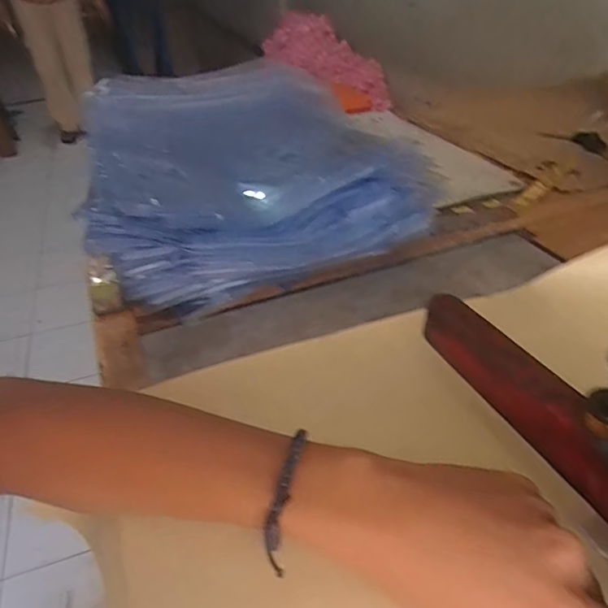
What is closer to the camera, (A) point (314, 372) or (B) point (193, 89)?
(A) point (314, 372)

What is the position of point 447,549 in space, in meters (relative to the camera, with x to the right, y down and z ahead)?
(0.061, 0.105, 0.203)

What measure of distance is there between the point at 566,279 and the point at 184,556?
1.233 ft

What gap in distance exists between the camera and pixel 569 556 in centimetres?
19.5

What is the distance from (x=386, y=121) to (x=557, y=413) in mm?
671

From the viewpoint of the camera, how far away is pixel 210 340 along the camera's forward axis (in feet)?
1.261

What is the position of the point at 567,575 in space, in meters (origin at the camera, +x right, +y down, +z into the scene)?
(0.105, 0.109, 0.190)

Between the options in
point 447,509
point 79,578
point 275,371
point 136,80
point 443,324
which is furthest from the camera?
point 79,578

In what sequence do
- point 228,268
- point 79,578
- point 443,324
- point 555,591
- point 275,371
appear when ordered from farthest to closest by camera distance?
1. point 79,578
2. point 228,268
3. point 275,371
4. point 443,324
5. point 555,591

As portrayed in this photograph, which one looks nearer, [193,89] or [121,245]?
[121,245]

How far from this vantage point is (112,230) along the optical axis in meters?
0.383

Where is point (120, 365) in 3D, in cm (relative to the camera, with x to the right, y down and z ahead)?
(-14.0, 4.7, 36.3)

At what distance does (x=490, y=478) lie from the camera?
0.760ft

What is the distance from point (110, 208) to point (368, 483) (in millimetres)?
303

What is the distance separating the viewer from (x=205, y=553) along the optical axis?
0.809 ft

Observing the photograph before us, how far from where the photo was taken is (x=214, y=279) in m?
0.408

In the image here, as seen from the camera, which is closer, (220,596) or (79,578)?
(220,596)

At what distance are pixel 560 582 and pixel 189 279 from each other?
31.4 cm

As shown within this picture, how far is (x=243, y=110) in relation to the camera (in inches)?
24.05

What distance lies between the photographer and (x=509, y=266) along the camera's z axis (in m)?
0.473

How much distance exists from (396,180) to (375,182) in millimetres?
21

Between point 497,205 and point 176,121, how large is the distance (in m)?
0.402

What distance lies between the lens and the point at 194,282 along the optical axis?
1.307ft
